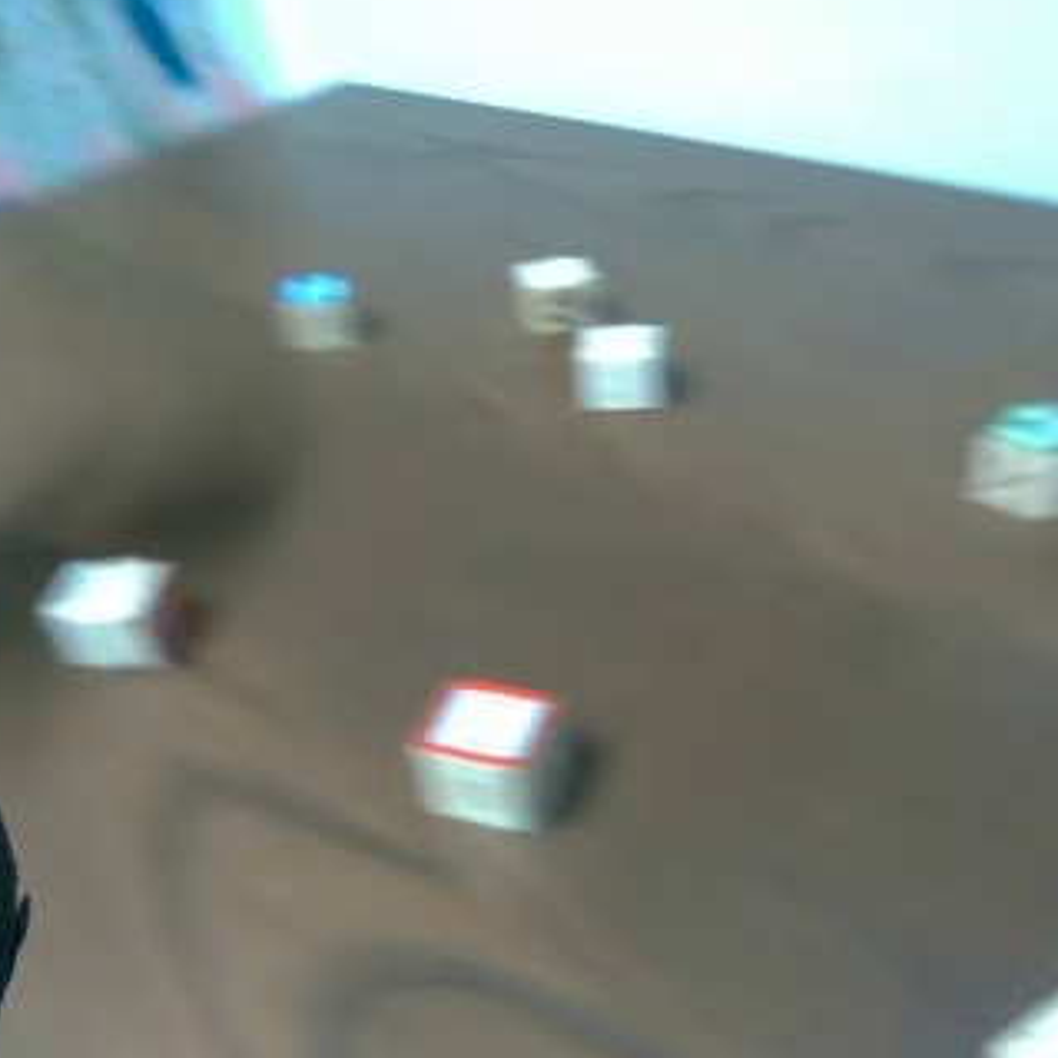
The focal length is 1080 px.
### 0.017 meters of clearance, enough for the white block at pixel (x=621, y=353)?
no

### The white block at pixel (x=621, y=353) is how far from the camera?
48.5 centimeters

